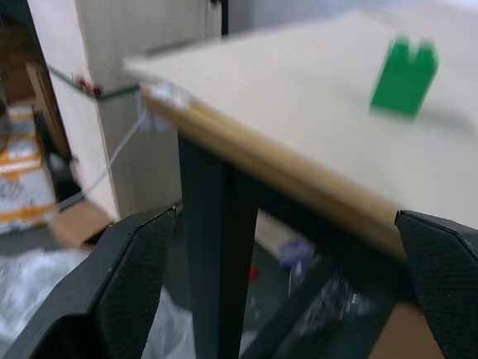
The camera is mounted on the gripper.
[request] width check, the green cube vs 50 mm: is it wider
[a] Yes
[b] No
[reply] [b] No
